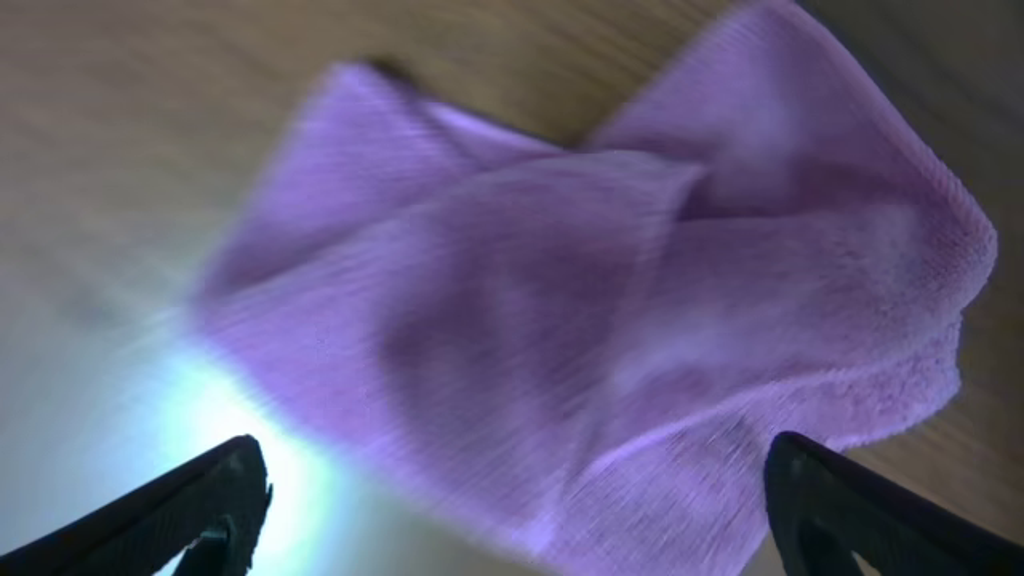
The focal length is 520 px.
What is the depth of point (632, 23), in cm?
16.6
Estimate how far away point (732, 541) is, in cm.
18.0
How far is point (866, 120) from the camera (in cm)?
16.2
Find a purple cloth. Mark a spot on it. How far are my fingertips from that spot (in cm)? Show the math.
Where the fingertips would meet: pixel (506, 476), depth ~ 9.5 cm
Purple cloth: pixel (546, 319), depth ~ 16.6 cm
Ahead = object depth - fingertip depth = 16.6 - 9.5 = 7.1 cm
Right of the fingertips ~ 1.3 cm
Down from the fingertips ~ -2.4 cm
Distance = sqrt(ahead**2 + right**2 + down**2) = sqrt(7.1**2 + 1.3**2 + (-2.4)**2) = 7.6 cm
